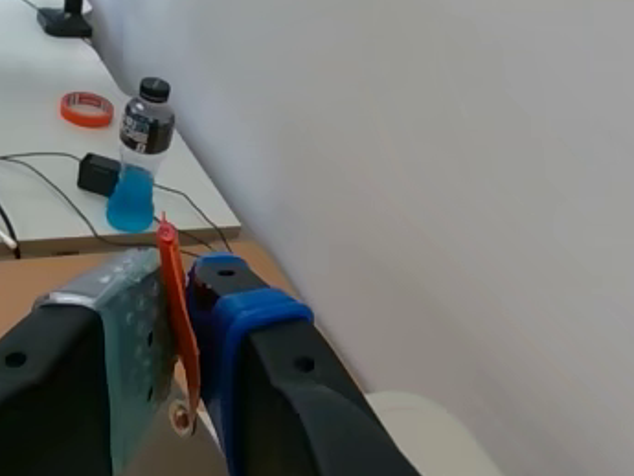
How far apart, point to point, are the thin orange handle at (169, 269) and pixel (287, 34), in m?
approx. 0.950 m
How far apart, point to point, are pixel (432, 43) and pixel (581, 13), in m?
approx. 0.182 m
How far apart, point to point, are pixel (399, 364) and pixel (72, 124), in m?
approx. 0.696 m
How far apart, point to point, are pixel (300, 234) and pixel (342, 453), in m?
approx. 0.959 m
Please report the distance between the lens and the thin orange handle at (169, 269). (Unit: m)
approx. 0.122 m
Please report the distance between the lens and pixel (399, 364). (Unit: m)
approx. 0.878 m
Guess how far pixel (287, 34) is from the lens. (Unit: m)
approx. 1.025 m
